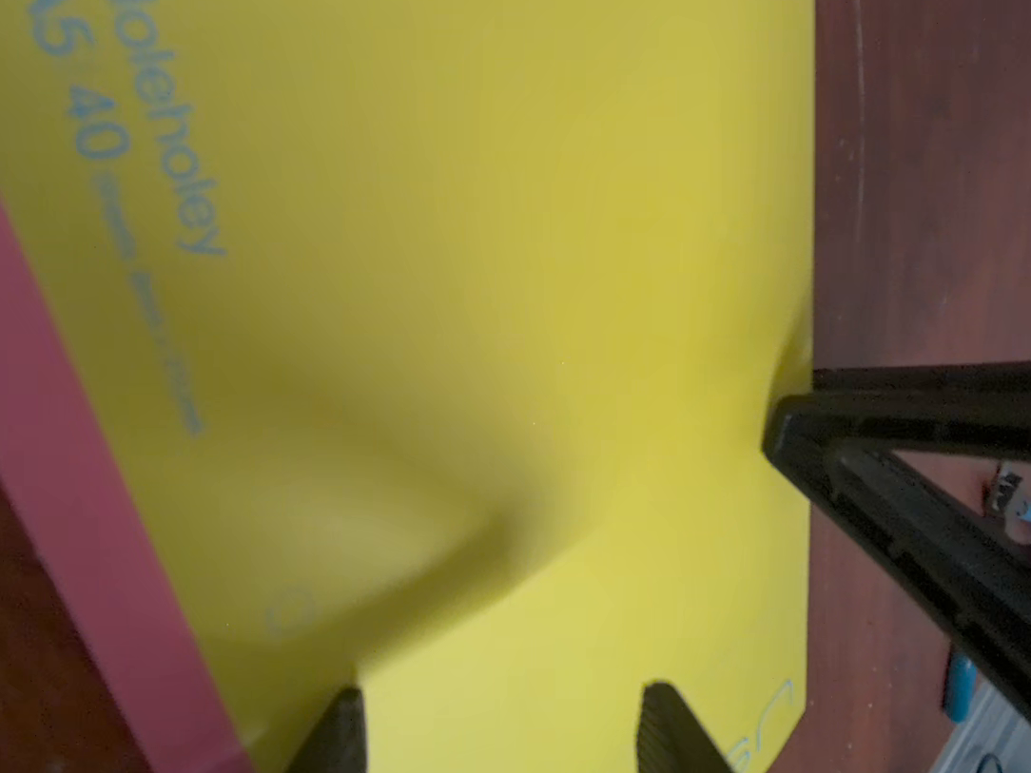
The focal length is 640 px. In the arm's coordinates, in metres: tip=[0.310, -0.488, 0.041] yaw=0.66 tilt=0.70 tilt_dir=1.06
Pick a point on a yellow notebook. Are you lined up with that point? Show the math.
Yellow notebook: at (319, 149)
Where the gripper would land, going straight down: (453, 635)
Error right in the picture ≈ -0.019 m
Error up in the picture ≈ 0.074 m
Picture right, in the arm's axes = (cos(yaw), sin(yaw)) = (cos(0.66), sin(0.66)) = (0.790, 0.613)
Picture up, in the arm's axes = (-sin(yaw), cos(yaw)) = (-0.613, 0.790)
Move = error right · picture right + error up · picture up = -0.019 · (0.790, 0.613) + 0.074 · (-0.613, 0.790) = (-0.060, 0.047) m
New position = tip + move = (0.310, -0.488) + (-0.060, 0.047) = (0.250, -0.441) m
Length of the move = √((-0.060)² + 0.047²) = 0.076 m
Lined up (within 0.02 m)? 0.076 ≥ 0.02, so no
